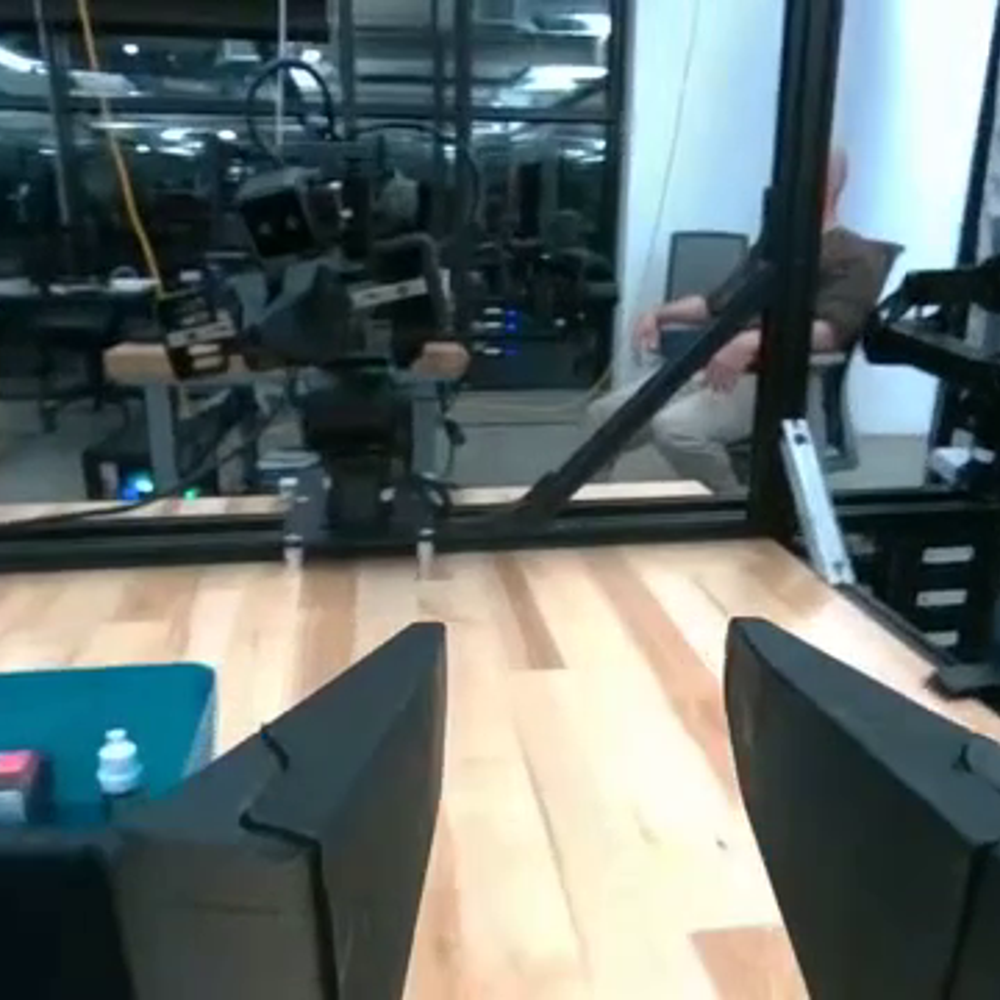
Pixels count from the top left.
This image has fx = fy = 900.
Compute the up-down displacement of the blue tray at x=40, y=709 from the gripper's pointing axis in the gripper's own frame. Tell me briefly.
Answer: It's 6.8 in down.
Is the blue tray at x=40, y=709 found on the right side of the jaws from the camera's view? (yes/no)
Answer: No.
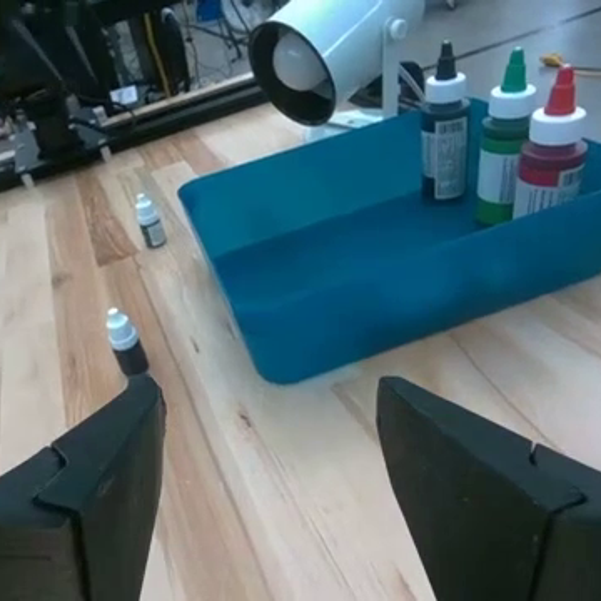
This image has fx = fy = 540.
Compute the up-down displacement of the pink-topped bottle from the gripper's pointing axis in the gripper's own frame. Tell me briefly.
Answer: It's 1.2 in up.
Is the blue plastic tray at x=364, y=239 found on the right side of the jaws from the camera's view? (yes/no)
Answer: Yes.
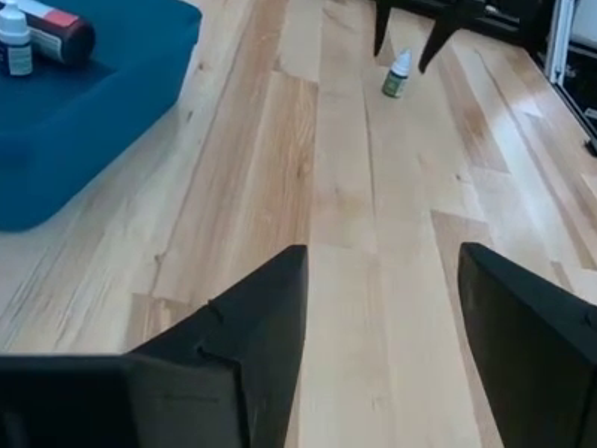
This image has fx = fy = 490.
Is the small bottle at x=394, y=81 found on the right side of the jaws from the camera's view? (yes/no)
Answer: Yes.
